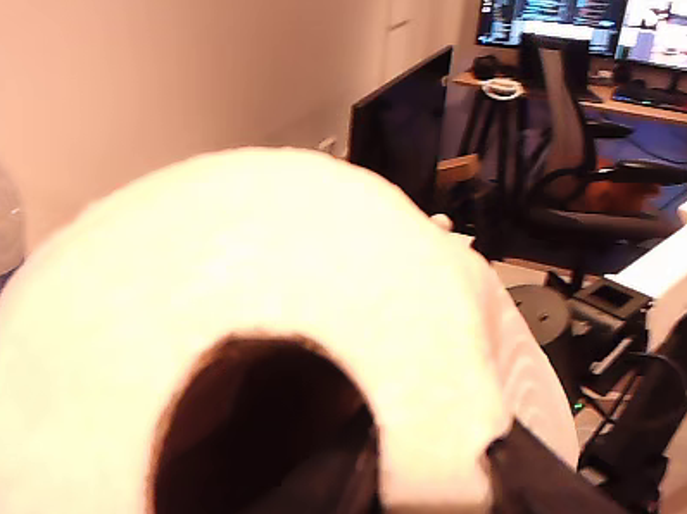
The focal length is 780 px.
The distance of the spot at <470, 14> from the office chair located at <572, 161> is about 1.10 metres.
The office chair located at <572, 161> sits 2.62 metres from the camera.
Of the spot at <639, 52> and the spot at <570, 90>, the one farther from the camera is the spot at <639, 52>.
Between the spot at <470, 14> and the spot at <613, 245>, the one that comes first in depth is the spot at <613, 245>.
